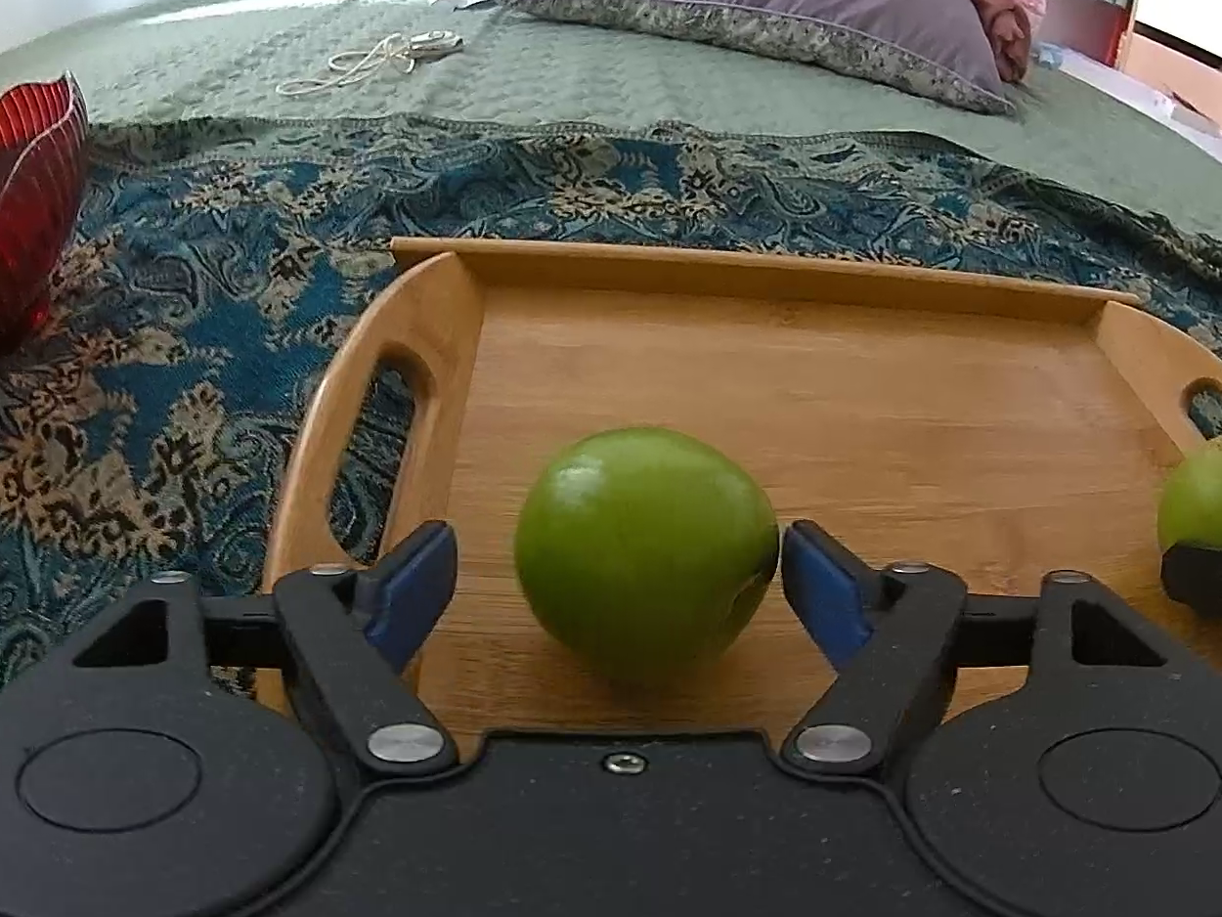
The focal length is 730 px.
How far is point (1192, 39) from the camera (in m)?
1.055
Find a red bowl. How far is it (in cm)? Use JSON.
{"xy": [21, 129], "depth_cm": 29.0}
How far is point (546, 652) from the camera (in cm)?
16.8
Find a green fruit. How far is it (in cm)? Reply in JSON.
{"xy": [646, 544], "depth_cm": 12.6}
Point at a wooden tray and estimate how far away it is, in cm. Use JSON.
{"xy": [994, 429], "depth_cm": 24.8}
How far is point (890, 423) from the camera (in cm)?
24.8
